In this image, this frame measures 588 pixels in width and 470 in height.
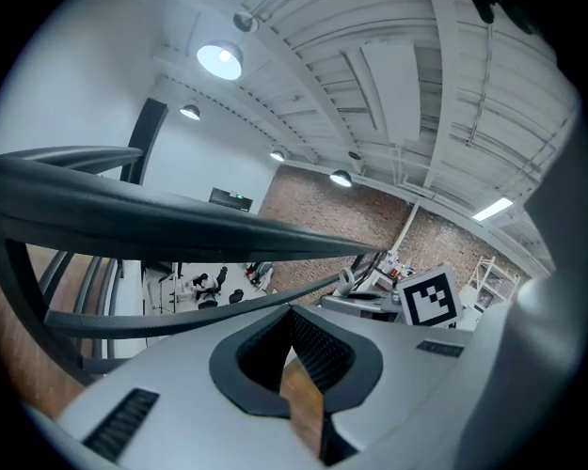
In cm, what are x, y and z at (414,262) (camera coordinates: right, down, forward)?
(307.6, 72.4, 297.0)

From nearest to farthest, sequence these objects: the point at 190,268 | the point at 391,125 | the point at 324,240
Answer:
the point at 324,240 < the point at 391,125 < the point at 190,268

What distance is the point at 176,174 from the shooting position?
140.10 inches

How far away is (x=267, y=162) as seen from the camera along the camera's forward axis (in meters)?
5.790

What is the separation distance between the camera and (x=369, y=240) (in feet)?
12.250

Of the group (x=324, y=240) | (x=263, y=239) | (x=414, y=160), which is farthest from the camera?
(x=414, y=160)

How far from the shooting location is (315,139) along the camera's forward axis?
12.849ft

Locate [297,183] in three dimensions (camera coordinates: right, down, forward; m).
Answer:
(0.152, -2.084, 5.554)

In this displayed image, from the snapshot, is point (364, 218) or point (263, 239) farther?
point (364, 218)

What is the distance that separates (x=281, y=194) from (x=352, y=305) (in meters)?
6.143

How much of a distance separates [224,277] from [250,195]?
364.5cm

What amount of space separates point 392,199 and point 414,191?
2.098ft

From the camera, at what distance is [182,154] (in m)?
3.389

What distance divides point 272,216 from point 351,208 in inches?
133.10

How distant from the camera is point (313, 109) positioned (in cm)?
248.8

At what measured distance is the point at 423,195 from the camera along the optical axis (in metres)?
2.941

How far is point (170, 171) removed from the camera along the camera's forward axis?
3.380m

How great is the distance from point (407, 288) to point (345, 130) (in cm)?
352.5

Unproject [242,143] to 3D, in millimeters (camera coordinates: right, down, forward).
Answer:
(-1927, -3415, 4564)

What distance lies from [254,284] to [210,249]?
21.488ft

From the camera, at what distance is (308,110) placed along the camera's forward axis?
258.9cm

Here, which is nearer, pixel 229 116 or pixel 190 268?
pixel 229 116

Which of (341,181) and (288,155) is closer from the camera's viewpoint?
(341,181)
